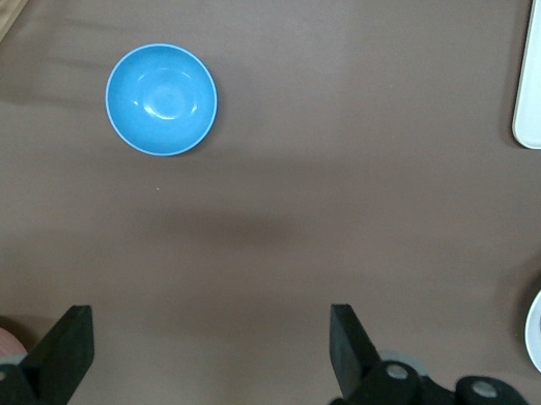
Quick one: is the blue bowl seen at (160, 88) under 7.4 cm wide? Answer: no
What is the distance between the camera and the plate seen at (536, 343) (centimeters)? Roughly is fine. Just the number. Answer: 58
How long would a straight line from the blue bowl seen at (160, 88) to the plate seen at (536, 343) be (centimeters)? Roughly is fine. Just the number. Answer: 64
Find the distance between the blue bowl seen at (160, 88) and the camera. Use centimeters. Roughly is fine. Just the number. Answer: 52
